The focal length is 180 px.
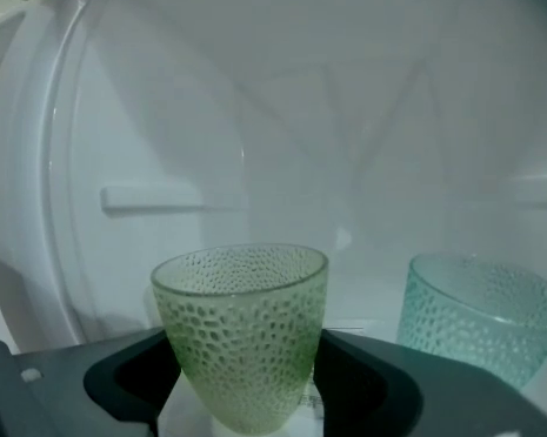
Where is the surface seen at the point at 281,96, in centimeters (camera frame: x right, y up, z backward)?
(1.1, 12.7, -17.1)

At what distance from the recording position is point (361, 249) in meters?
0.163

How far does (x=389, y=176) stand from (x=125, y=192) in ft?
0.671

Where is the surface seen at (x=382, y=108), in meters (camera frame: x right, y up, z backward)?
(0.107, 0.108, -0.151)

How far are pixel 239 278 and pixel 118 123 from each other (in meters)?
0.113

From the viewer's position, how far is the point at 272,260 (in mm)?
98

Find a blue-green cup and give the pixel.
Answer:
(482, 313)

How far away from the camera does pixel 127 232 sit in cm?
7.6

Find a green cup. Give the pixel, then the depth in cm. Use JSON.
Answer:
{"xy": [242, 325], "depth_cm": 4.1}

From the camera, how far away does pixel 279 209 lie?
179mm

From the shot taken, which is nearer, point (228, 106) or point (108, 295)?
point (108, 295)

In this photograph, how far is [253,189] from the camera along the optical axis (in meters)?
0.183

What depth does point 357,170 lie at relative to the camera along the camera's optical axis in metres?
0.161

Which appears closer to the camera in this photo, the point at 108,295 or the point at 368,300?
the point at 108,295

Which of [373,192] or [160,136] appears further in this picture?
[373,192]

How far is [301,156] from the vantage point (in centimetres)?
17.1

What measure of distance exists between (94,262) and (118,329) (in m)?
0.040

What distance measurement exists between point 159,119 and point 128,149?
0.110ft

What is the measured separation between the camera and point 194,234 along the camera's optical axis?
0.123 meters
